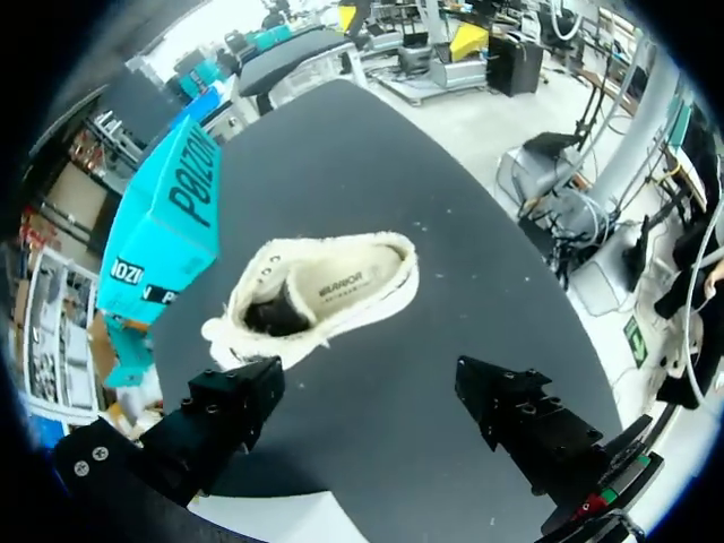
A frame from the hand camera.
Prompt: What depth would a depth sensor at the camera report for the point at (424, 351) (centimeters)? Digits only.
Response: 23.3

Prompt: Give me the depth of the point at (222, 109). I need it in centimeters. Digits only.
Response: 80.8

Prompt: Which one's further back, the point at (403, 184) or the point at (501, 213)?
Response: point at (403, 184)

